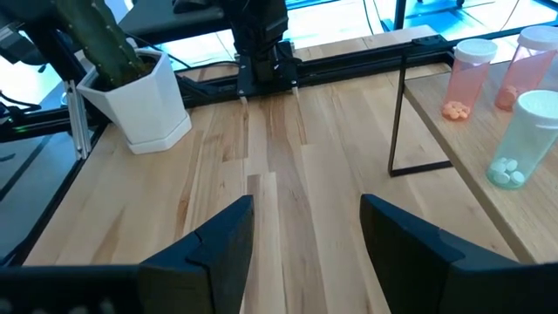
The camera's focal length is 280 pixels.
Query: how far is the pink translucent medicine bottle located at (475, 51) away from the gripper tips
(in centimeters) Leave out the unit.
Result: 18.5
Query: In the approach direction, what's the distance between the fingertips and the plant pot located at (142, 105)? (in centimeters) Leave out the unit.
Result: 34.7
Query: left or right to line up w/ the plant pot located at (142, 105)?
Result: left
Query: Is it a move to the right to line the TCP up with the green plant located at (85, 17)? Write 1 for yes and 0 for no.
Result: 0
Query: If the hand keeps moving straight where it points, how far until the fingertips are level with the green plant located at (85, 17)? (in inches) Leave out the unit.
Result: 12.1
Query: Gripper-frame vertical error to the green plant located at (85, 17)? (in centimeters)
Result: 9.9 up
